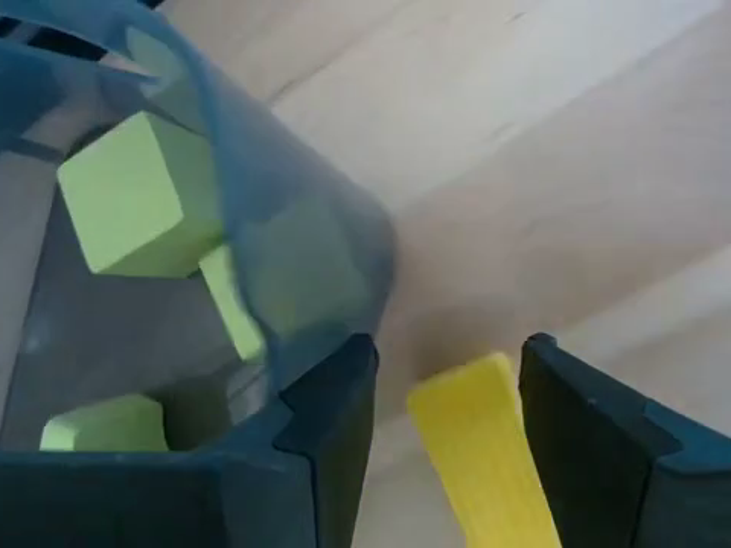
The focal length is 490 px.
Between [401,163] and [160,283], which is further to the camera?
[160,283]

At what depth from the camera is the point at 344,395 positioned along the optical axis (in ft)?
0.254

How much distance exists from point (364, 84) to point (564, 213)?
0.065 m

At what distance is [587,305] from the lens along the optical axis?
11.7 centimetres

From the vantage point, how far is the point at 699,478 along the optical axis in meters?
0.047

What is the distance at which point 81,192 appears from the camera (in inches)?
5.18

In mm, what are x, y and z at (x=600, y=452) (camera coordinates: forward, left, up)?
(64, -32, -24)

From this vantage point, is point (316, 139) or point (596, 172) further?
point (316, 139)

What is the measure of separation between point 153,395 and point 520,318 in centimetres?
11.5

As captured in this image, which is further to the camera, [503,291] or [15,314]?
[15,314]

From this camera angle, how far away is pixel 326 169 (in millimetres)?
141

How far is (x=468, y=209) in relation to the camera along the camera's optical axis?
5.03 inches

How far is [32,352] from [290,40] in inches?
5.32

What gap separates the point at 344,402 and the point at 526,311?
0.065 metres

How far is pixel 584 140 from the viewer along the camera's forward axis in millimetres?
118

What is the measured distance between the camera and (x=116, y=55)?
162mm

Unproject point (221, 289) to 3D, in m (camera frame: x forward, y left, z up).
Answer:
(0.131, 0.037, -0.004)
